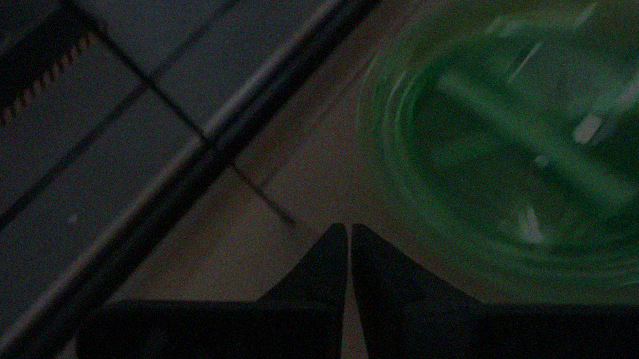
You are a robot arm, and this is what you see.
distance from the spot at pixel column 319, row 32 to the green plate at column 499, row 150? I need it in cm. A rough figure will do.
A straight line from the spot at pixel column 319, row 32 to the green plate at column 499, row 150 would be 17 cm long.
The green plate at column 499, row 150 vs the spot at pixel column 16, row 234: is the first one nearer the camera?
yes
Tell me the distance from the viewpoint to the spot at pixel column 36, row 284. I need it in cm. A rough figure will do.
Along the camera's viewing axis, the spot at pixel column 36, row 284 is 124 cm out.
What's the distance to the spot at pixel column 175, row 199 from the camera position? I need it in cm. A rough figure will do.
The distance between the lens and the spot at pixel column 175, row 199 is 22 cm.
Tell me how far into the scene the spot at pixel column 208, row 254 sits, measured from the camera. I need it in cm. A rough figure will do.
The spot at pixel column 208, row 254 sits 22 cm from the camera.
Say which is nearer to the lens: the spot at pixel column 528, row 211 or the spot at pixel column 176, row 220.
Weighing the spot at pixel column 528, row 211 against the spot at pixel column 176, row 220 for camera distance, the nearer is the spot at pixel column 528, row 211.
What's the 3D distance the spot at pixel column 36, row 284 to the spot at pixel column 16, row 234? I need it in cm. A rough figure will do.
distance from the spot at pixel column 36, row 284 to the spot at pixel column 16, row 234 is roughly 28 cm
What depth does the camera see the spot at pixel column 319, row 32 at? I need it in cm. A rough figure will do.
The spot at pixel column 319, row 32 sits 26 cm from the camera.
